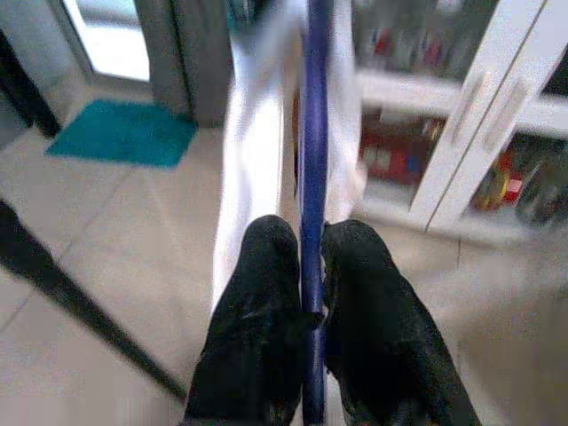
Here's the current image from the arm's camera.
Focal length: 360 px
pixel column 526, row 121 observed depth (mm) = 669
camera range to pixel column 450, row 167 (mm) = 793
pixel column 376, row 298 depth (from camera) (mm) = 65
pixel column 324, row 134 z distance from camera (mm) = 88
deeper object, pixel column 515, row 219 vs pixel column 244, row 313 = pixel column 515, row 219
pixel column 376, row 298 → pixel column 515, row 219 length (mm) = 992
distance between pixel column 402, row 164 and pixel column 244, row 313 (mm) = 924
